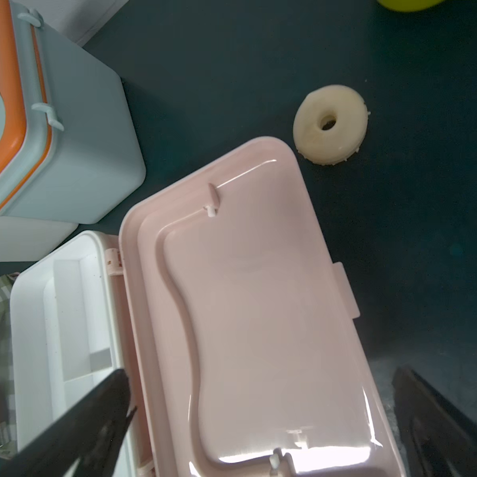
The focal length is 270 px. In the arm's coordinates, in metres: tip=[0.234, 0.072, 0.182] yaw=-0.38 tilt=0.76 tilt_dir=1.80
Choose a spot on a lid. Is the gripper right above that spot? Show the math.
Lid: at (255, 375)
Where the gripper would land: (323, 336)
Offset right in the image ≈ -0.049 m
Offset up in the image ≈ -0.029 m
Image right, in the arm's axes = (cos(yaw), sin(yaw)) = (cos(-0.38), sin(-0.38)) = (0.929, -0.371)
Image up, in the arm's axes = (-sin(yaw), cos(yaw)) = (0.371, 0.929)
Move = offset right · image right + offset up · image up = -0.049 · (0.929, -0.371) + (-0.029) · (0.371, 0.929) = (-0.056, -0.009) m
Goal = tip + move = (0.234, 0.072) + (-0.056, -0.009) = (0.178, 0.063) m
Length of the move = √((-0.056)² + (-0.009)²) = 0.057 m
Lined up (within 0.02 m)? 0.057 ≥ 0.02, so no
